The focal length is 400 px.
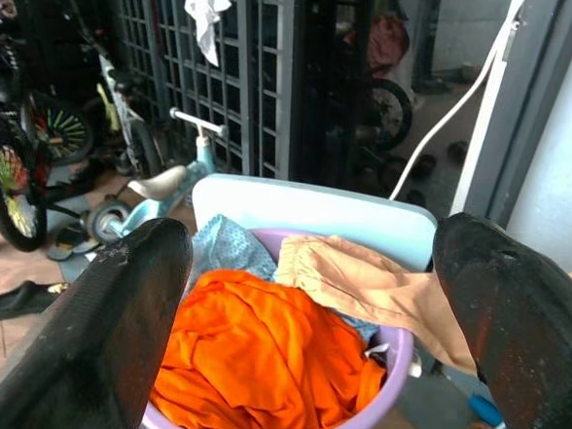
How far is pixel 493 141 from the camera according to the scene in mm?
768

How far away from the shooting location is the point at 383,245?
576mm

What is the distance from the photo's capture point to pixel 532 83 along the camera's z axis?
0.697 meters

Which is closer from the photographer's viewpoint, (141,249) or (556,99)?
(141,249)

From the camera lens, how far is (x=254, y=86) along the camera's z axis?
136.0cm

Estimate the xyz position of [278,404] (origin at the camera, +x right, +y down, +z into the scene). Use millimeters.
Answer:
(-7, 185, 381)

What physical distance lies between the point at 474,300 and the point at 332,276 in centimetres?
40.9

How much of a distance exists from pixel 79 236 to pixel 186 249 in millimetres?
1589

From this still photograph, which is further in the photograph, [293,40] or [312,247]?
[293,40]

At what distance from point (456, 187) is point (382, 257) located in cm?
57.6

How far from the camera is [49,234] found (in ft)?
4.960

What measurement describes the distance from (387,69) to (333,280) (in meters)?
0.800

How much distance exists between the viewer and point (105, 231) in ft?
4.790

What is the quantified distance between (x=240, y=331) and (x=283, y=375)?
75 mm

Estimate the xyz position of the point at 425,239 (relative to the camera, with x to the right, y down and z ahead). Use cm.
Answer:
(19.6, 3.6, 55.2)

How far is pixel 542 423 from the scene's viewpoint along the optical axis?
6.4cm

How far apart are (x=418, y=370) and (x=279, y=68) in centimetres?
104.9

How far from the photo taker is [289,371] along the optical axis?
0.409 metres

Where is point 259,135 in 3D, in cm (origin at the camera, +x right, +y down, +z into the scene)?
(-9.9, -28.6, 143.8)

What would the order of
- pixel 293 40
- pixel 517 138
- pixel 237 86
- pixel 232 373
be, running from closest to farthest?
pixel 232 373 < pixel 517 138 < pixel 293 40 < pixel 237 86

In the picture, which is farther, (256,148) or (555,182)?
(256,148)

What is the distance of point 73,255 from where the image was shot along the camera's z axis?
144.1 cm

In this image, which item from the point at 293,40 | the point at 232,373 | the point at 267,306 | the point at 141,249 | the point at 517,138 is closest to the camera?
the point at 141,249
